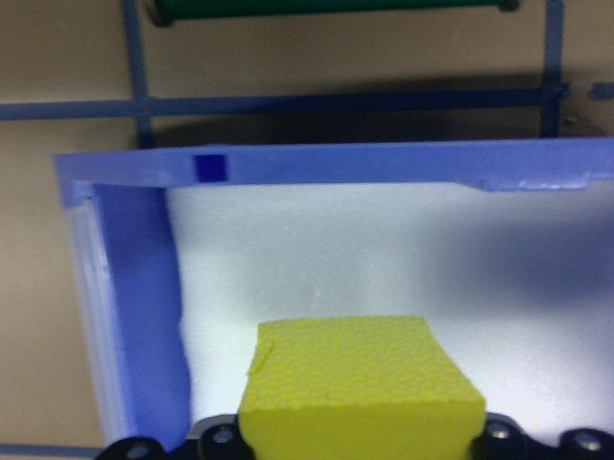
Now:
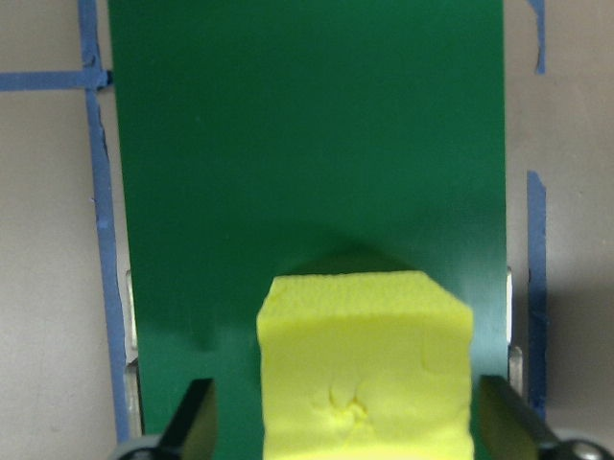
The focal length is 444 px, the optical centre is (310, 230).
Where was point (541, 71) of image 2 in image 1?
out of view
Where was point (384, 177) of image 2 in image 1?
out of view
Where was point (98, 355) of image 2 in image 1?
out of view
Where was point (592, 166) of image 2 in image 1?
out of view
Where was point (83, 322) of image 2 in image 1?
out of view
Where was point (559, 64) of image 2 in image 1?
out of view
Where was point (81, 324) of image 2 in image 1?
out of view
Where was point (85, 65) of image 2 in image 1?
out of view
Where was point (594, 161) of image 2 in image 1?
out of view
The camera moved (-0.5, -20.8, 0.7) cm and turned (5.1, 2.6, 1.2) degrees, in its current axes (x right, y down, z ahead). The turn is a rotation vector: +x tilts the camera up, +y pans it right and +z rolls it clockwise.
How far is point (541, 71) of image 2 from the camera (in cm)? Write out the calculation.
Match in image 1: out of view, so can't triangulate
Depth by eye ≈ 23.8 cm
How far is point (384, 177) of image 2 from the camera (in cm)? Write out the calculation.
Match in image 1: out of view, so can't triangulate
Depth by eye ≈ 17.2 cm
